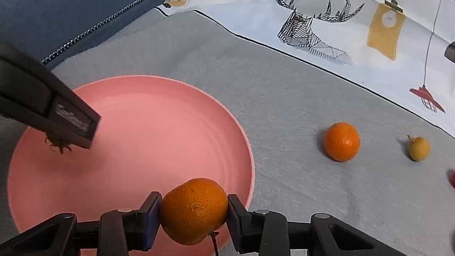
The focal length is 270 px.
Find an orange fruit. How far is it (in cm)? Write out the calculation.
Pixel: (193, 209)
Endpoints: (165, 231), (222, 188)
Size in the image = √((222 - 165)² + (231 - 188)²) = 71 px
Physical size ≈ 3.4 cm
Depth = focal length × physical size / size in the image = 270 × 3.4 / 71 = 12.9 cm
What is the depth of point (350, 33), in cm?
39.7
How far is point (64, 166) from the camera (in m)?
0.214
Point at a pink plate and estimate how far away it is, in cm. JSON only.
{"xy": [163, 134], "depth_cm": 24.5}
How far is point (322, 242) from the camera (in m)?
0.071
